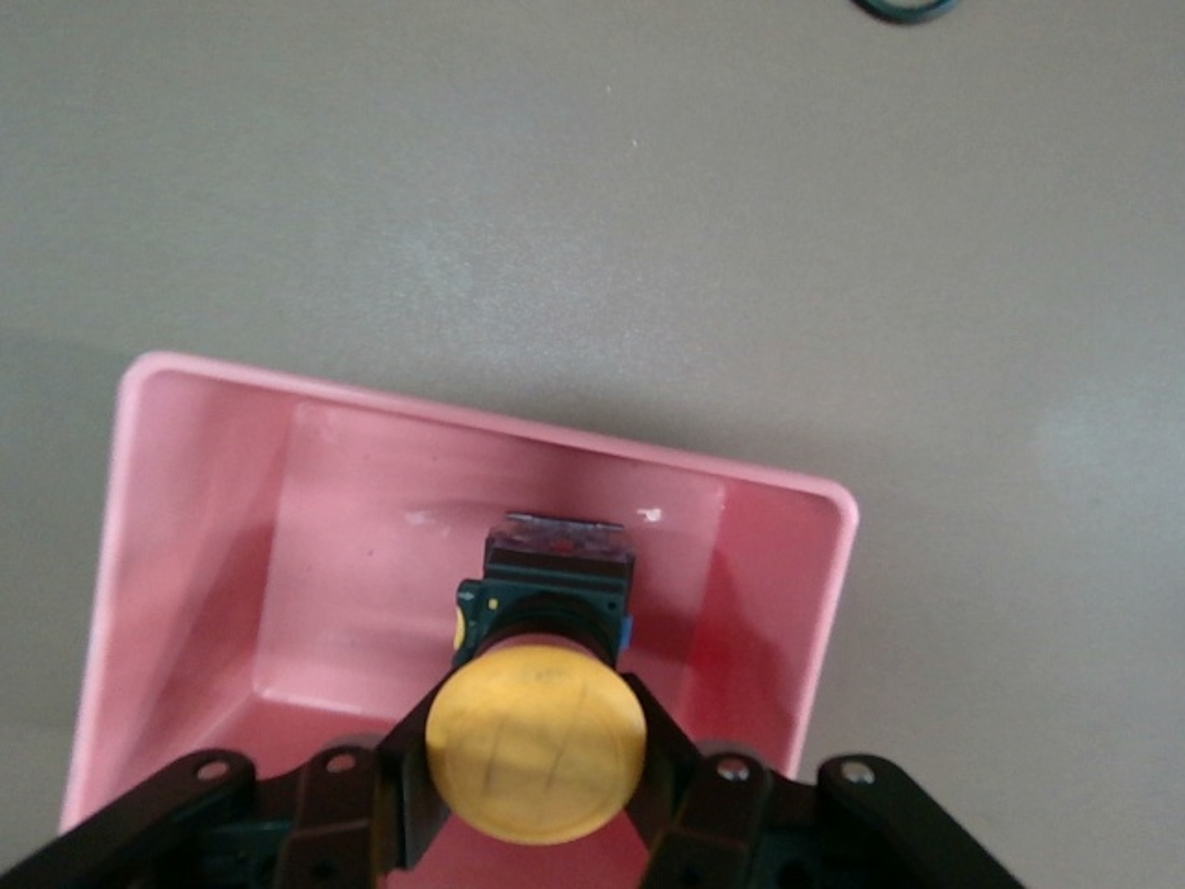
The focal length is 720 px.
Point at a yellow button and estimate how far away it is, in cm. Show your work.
Location: (537, 730)
Opposite edges: (428, 744), (643, 744)
Span in the image = 643 − 428 = 215 px
Actual span ≈ 3.7 cm
Distance from the camera = focal length × actual span ÷ span in the image = 720 × 3.7 ÷ 215 = 12.4 cm
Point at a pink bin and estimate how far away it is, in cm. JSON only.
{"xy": [299, 523], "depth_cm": 20.4}
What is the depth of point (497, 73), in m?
0.197
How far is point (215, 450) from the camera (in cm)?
16.2
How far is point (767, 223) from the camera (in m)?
0.207
